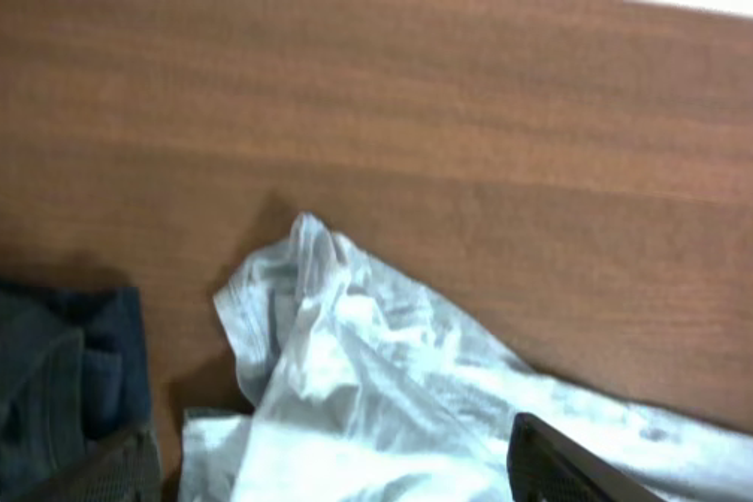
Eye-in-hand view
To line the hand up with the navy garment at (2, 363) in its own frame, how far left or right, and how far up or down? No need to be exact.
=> Left: 15cm; down: 6cm
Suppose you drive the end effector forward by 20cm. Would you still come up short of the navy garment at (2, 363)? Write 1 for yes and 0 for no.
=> 0
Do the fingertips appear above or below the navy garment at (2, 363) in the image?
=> Below
